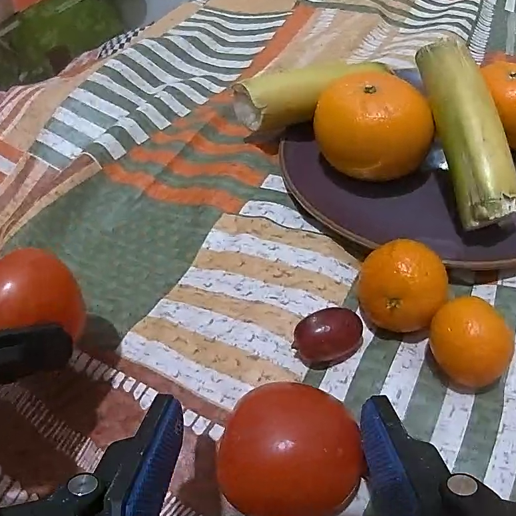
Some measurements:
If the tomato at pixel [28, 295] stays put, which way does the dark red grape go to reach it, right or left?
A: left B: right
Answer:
A
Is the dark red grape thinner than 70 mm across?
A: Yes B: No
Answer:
A
